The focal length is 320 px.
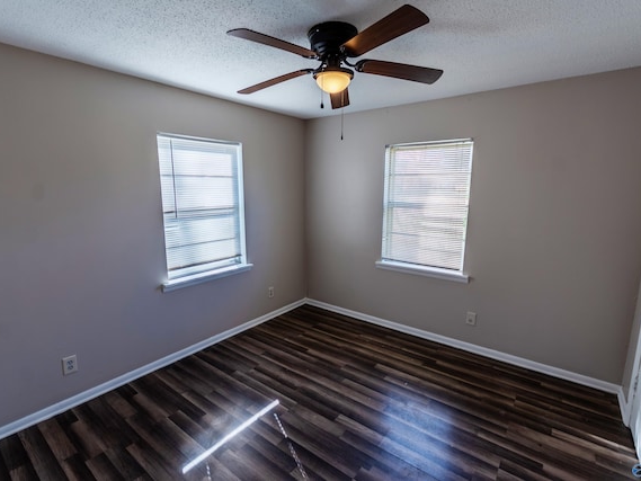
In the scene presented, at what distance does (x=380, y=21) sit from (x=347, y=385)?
7.82 feet

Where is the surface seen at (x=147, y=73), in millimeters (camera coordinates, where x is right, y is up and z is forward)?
(-1277, 1226, 2323)

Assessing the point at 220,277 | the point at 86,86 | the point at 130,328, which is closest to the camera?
the point at 86,86

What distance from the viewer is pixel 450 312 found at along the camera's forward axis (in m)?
3.10

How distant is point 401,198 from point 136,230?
2.46 metres

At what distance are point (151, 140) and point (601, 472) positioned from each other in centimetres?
364

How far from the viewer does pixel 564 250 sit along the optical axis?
8.14ft

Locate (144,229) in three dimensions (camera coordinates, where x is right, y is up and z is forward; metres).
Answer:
(-1.42, 0.09, 2.55)

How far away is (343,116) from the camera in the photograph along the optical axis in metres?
3.55

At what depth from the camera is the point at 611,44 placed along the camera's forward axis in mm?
1801

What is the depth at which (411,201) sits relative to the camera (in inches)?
128

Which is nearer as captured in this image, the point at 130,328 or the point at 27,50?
the point at 27,50

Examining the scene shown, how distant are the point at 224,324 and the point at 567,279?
308 cm

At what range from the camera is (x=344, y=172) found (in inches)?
143

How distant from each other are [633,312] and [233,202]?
135 inches

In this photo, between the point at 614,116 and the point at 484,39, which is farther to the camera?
the point at 614,116

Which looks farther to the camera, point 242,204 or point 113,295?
point 242,204

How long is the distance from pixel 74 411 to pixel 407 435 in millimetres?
2273

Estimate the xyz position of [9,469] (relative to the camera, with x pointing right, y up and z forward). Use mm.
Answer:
(-1729, -1272, 1750)

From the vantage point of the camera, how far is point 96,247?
7.49 ft

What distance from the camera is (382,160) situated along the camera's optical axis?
3.35m

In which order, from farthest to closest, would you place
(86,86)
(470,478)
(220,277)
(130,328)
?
(220,277)
(130,328)
(86,86)
(470,478)

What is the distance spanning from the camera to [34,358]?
2.07 metres
